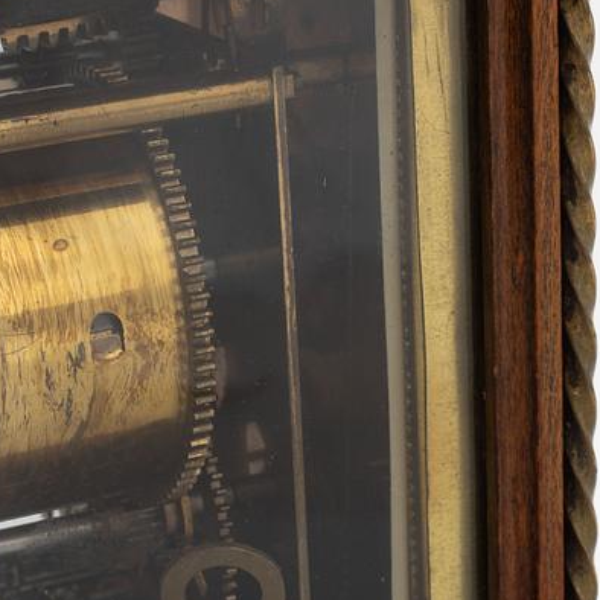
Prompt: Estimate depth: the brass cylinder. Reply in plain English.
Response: 23.7 in, roughly.

